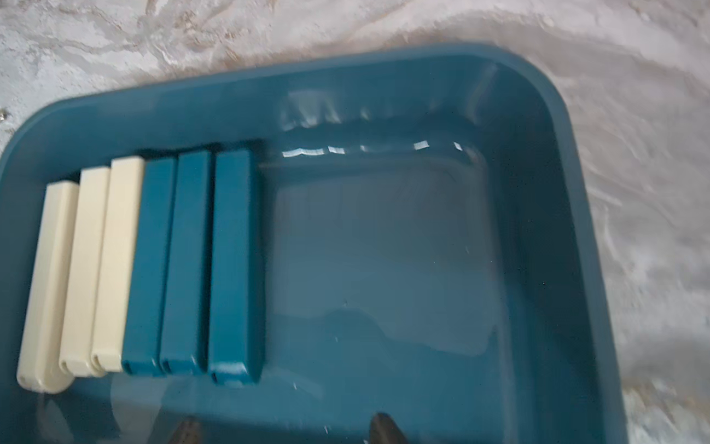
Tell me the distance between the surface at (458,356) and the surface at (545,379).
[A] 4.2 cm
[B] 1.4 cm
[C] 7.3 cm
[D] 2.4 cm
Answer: [A]
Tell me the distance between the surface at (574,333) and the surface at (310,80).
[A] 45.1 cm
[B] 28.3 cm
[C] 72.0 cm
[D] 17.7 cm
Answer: [D]
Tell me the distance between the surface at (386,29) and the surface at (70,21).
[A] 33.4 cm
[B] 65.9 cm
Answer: [A]
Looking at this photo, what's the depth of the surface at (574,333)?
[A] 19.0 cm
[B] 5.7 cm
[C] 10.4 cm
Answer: [A]
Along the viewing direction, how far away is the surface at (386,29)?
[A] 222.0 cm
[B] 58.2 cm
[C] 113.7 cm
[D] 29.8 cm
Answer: [D]
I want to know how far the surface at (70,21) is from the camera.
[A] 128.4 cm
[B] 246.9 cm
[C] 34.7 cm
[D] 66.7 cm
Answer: [C]
